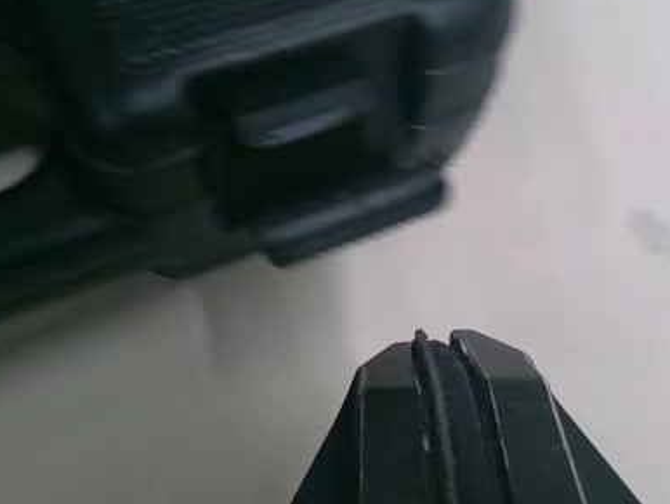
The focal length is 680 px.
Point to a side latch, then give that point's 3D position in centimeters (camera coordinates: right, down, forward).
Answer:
(321,129), at (-0.2, -1.5, 8.7)

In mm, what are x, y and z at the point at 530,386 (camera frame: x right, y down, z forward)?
(21, 14, 71)

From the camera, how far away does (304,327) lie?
13.0 cm

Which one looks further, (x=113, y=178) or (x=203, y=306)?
(x=203, y=306)

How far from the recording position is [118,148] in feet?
0.252

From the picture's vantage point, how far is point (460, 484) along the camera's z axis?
6.1 centimetres

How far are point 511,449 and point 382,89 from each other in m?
0.048

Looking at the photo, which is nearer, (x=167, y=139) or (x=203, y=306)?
(x=167, y=139)

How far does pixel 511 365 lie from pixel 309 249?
3.3cm

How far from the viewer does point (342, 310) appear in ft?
0.433

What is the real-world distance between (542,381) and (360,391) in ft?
0.066

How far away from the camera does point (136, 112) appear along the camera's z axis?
0.246ft

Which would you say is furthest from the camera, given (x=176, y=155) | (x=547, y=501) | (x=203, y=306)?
(x=203, y=306)

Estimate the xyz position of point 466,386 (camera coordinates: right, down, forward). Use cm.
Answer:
(1.4, 1.5, 7.2)

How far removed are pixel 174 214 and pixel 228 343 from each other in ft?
0.143

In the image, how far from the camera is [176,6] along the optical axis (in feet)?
0.255

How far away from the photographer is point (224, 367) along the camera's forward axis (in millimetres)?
126

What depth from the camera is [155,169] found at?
0.080 metres
